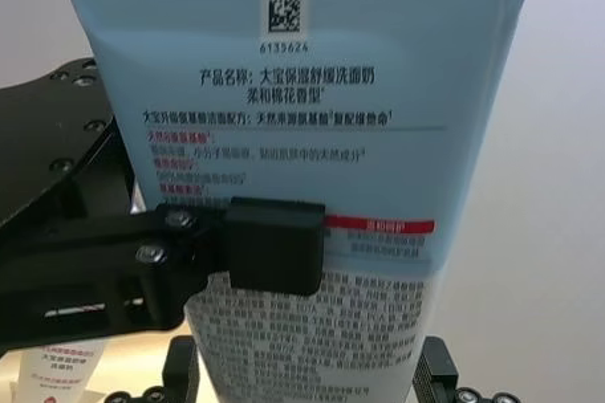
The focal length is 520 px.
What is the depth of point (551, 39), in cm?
35.4
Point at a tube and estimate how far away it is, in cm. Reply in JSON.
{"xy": [56, 371], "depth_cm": 39.6}
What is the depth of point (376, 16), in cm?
5.8
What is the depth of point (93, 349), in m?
0.398
